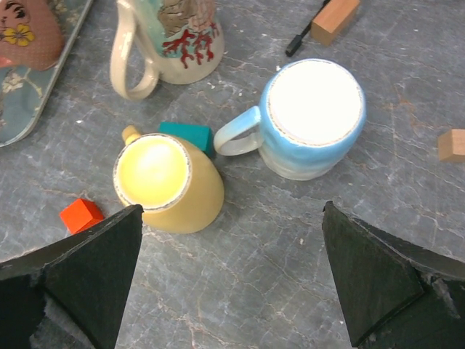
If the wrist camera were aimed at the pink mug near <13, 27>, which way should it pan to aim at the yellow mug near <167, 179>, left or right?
right
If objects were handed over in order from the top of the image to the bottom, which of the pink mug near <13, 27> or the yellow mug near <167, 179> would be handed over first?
the pink mug
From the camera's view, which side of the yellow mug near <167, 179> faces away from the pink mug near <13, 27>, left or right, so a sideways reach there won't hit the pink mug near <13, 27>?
right
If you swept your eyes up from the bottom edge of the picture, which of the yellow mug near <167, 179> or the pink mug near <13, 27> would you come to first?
the yellow mug
